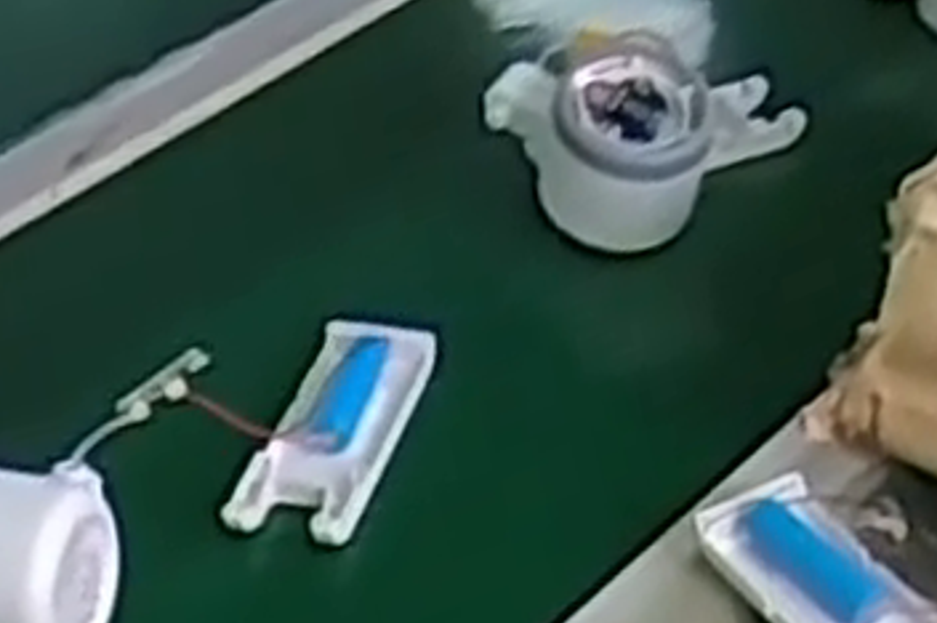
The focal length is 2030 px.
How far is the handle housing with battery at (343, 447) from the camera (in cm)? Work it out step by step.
Opposite edges: (355, 320), (247, 535)
Real size ≈ 8.0 cm
Size in pixels = √((355 − 247)² + (535 − 320)²) = 241 px
Distance = focal length × real size / size in pixels = 2030 × 8.0 / 241 = 67.4 cm
